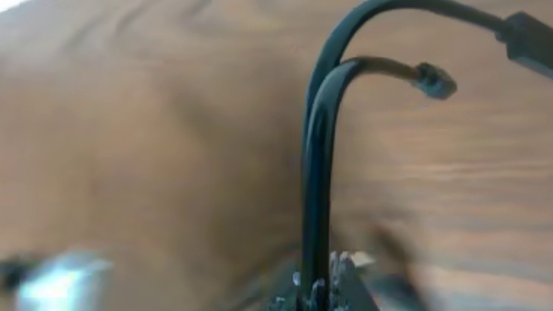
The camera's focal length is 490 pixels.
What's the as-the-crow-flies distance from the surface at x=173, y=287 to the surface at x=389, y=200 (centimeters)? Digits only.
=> 21.5
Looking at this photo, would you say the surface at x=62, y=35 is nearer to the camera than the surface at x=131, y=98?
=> no
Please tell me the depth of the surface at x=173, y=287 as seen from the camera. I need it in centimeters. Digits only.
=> 43.9
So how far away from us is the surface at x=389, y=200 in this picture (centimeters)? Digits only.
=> 33.6
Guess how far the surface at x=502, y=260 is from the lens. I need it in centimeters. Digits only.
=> 28.8
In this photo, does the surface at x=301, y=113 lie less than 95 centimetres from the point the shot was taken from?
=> yes
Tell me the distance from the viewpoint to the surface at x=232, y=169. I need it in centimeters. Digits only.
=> 42.3
